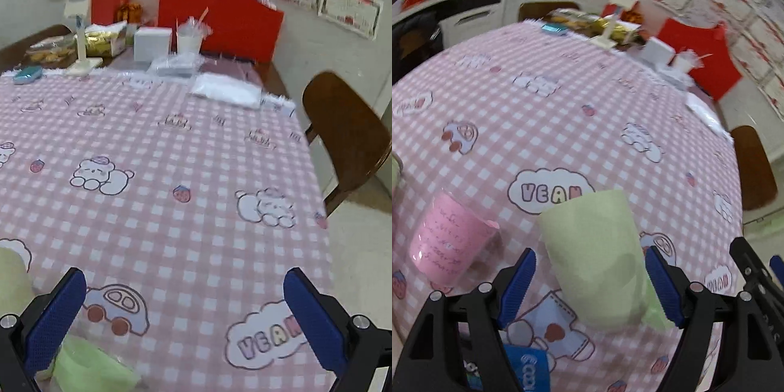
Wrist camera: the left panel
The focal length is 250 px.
Please report the distance between the lens and the point at column 176, row 88. Tell me briefly. Roughly 49.8 centimetres.
What's the camera depth reading for the point at column 15, row 329? Tell me briefly. Looks like 5.6 centimetres.
Who's closer to the camera, the red bag at column 221, row 16 or the wooden chair at column 345, row 136? Tell me briefly. Should be the wooden chair.
Quick one: depth of the point at column 67, row 199? Tell me briefly. It's roughly 27.4 centimetres from the lens.
What's the depth to the point at column 123, row 348? Tell me briefly. That's 17.8 centimetres.
